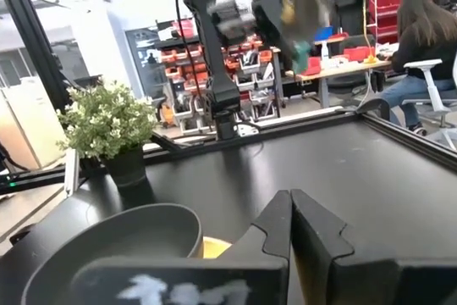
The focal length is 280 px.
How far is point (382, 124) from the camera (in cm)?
62.7
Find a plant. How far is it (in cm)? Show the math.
Position in the image: (107, 119)
Edges: (59, 119), (154, 119)
Size in pixels = 154 - 59 = 95 px
True size: about 17.9 cm
Distance = focal length * true size / size in pixels = 280 * 17.9 / 95 = 52.8 cm
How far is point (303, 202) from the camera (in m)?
0.092
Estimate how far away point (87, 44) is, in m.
4.145
